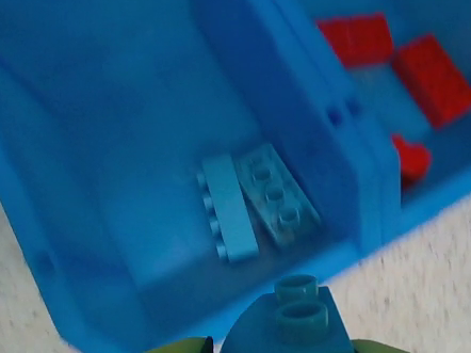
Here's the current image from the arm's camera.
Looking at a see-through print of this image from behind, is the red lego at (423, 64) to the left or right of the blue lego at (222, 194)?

left

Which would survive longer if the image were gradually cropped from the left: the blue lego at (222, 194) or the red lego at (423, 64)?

the red lego

